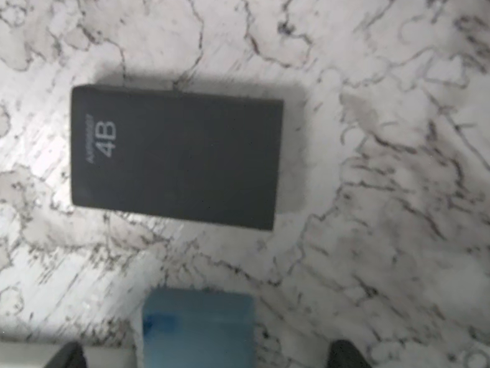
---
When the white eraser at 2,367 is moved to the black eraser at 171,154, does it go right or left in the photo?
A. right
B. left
A. right
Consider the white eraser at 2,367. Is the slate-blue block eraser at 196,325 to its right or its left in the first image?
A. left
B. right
B. right
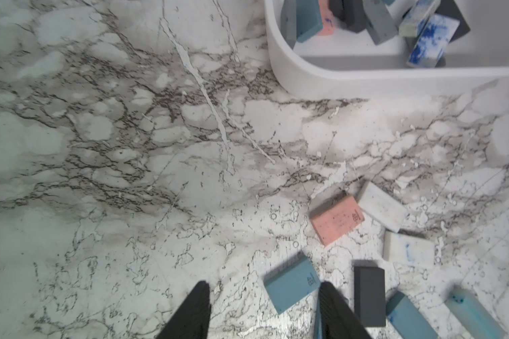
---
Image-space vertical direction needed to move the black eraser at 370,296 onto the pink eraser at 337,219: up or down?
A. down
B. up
B. up
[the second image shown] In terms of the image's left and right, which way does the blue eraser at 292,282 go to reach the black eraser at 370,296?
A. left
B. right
B. right
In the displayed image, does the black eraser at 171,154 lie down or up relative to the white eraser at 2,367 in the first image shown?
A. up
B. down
A. up
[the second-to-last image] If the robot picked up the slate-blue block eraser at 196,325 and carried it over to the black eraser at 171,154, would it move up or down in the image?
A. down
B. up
B. up
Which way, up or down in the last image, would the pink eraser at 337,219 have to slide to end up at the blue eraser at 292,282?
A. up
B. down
B. down
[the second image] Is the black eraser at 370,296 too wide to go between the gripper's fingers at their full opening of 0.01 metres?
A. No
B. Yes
B. Yes
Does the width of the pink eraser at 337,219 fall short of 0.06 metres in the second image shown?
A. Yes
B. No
A. Yes
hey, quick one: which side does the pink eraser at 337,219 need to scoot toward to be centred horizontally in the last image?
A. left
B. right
A. left
